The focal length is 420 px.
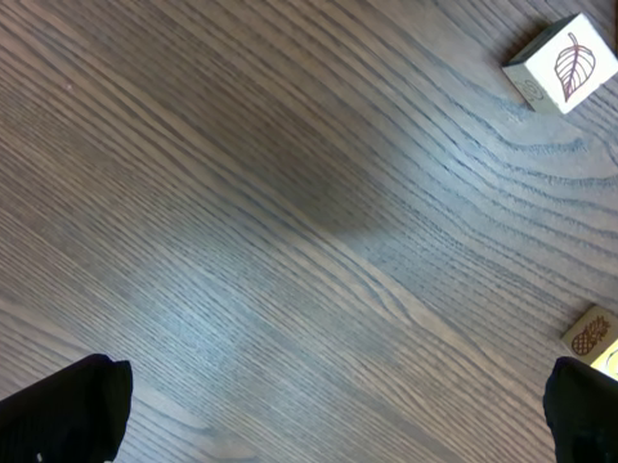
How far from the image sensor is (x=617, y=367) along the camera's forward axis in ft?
0.701

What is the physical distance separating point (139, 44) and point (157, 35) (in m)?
0.011

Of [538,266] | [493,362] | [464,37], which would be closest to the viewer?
[464,37]

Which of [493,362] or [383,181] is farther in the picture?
[493,362]

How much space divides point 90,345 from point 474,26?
0.961 ft

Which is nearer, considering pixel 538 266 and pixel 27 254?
pixel 538 266

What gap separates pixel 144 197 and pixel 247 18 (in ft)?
0.368

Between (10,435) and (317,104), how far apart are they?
189 millimetres

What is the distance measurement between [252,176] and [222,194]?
0.021 metres

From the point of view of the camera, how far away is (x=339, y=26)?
20.6 cm

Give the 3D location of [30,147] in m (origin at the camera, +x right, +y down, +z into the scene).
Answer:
(-0.157, -0.048, 0.239)

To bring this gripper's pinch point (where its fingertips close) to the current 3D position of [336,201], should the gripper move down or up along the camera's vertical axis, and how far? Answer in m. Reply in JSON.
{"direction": "up", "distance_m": 0.051}

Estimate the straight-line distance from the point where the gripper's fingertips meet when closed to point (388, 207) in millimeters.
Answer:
150

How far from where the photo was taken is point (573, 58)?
17.3cm

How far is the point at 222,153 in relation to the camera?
0.756 ft

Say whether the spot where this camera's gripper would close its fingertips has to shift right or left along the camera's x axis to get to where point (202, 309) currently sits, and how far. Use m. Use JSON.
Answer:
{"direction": "left", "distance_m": 0.067}

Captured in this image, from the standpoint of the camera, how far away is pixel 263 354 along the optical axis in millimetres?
266

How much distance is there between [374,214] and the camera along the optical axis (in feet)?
0.764

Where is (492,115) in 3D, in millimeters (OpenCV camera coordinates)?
(94, -60, 212)

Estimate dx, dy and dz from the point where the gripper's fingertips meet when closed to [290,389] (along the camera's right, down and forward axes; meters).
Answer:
(-0.014, 0.069, 0.177)

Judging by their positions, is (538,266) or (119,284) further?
(119,284)

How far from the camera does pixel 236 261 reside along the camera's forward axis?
0.816ft

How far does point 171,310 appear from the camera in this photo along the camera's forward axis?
0.860 feet

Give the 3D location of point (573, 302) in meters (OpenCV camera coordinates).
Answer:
(0.154, 0.042, 0.237)

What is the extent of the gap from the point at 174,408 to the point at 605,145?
0.305m

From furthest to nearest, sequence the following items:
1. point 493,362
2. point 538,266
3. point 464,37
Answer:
point 493,362
point 538,266
point 464,37

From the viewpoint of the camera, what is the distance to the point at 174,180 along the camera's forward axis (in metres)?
0.237
